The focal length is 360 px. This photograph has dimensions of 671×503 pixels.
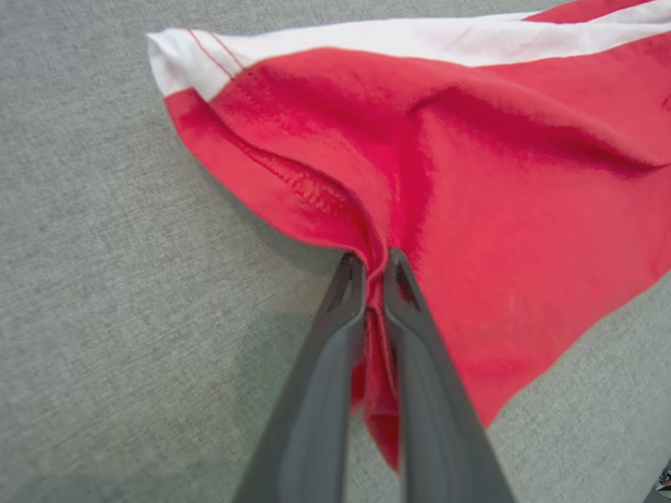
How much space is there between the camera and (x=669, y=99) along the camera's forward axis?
18.8 centimetres

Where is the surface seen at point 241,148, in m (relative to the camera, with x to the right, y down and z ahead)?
(-0.034, -0.037, 0.129)

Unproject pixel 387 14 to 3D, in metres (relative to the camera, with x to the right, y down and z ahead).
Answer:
(0.027, -0.124, 0.177)

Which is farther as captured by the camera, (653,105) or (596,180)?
(653,105)

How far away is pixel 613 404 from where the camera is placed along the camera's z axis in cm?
16.0

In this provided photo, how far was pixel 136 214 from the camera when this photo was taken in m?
0.123

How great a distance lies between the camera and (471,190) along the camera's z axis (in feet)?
0.463

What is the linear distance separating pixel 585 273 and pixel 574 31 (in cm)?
13.7

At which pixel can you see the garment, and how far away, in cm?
[516, 172], 15.4 cm

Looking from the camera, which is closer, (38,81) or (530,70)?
(38,81)

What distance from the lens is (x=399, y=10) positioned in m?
0.180

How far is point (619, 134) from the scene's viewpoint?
0.162 meters

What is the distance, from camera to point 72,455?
0.104m

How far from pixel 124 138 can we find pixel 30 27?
0.202 feet

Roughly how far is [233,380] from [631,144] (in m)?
0.211

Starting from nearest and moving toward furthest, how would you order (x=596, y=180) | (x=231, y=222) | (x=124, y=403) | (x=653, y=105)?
(x=124, y=403), (x=231, y=222), (x=596, y=180), (x=653, y=105)

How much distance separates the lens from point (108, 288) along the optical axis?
11.6 cm

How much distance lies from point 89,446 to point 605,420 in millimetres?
207
